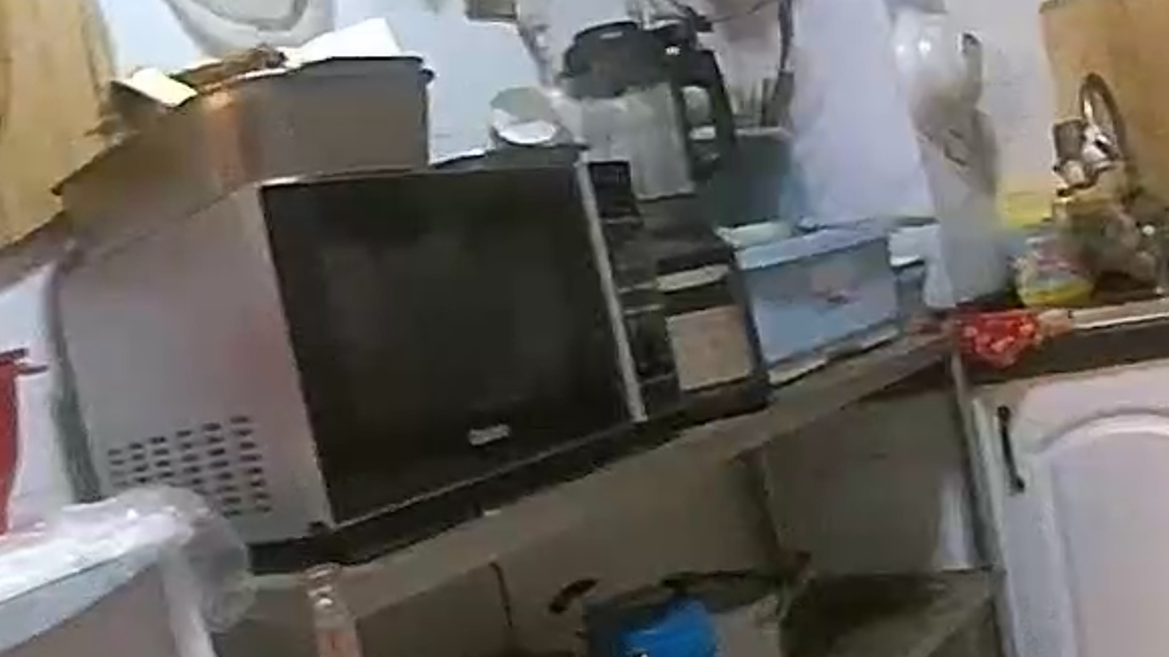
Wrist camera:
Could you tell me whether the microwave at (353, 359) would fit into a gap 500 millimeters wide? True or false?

true

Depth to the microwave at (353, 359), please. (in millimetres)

around 902 millimeters

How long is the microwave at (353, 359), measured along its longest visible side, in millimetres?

around 511 millimeters

